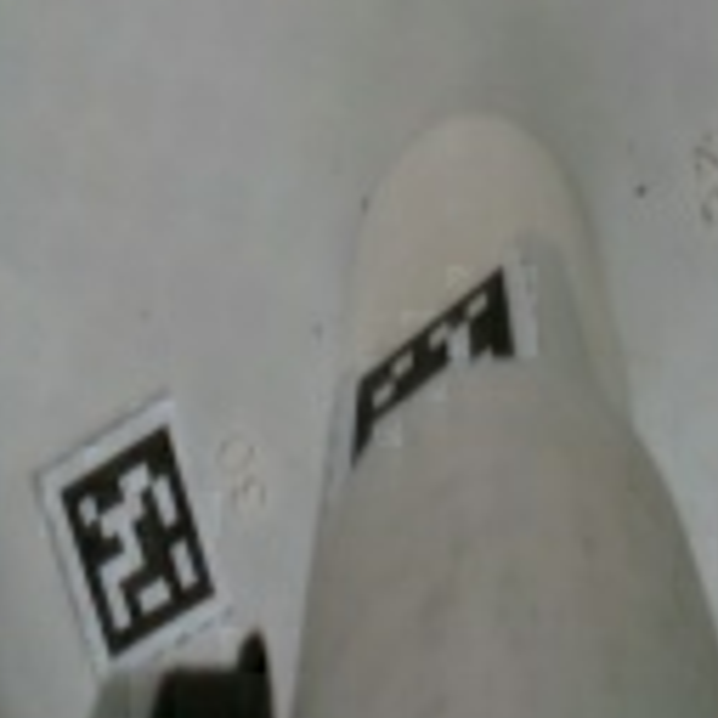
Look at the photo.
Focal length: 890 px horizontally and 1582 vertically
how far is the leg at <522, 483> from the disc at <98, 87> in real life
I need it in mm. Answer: 95 millimetres
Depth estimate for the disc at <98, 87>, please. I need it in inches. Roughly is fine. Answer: 6 inches
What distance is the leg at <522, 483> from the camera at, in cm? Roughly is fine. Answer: 7 centimetres
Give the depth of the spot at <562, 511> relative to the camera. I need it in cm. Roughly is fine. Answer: 7 centimetres
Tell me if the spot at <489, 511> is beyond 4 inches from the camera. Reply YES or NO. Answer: NO
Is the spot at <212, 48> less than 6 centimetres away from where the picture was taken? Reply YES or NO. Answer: NO
